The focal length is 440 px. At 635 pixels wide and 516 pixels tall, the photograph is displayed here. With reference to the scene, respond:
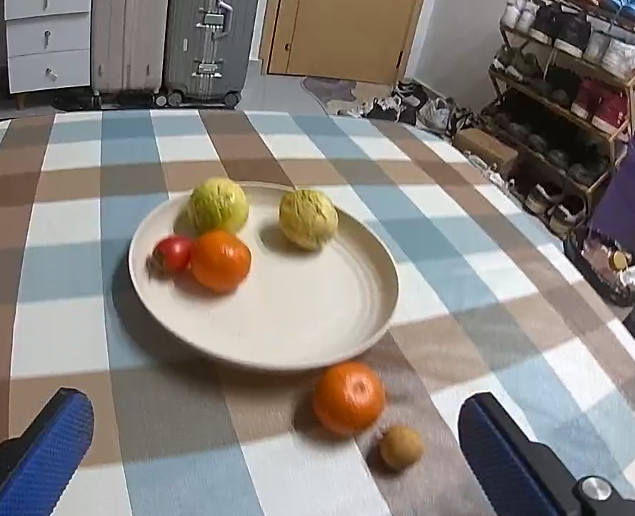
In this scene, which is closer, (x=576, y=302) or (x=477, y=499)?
(x=477, y=499)

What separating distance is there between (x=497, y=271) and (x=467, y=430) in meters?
0.343

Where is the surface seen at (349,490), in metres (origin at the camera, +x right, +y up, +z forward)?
(0.020, -0.126, 0.216)

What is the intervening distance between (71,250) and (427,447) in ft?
0.966

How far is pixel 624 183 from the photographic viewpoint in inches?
46.88

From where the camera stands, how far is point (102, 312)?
0.270 m

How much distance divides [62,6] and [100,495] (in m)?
1.677

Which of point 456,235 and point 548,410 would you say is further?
point 456,235

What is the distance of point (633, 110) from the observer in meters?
1.232

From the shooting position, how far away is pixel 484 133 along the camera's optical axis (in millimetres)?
1684

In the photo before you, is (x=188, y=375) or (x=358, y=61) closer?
(x=188, y=375)

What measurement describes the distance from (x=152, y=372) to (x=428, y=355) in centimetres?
19.1

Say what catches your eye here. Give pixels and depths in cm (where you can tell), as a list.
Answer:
- small tomato [173, 252]: 29.1 cm
- small brown fruit [401, 447]: 22.2 cm
- cream plate [308, 311]: 31.2 cm
- shoe rack [573, 61]

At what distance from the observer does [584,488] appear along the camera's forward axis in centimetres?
6.5

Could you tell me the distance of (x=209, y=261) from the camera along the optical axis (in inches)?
11.21

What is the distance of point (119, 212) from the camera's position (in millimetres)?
356

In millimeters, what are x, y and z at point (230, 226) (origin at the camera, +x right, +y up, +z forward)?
(-65, 24, 324)

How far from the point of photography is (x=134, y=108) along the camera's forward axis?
1.568m
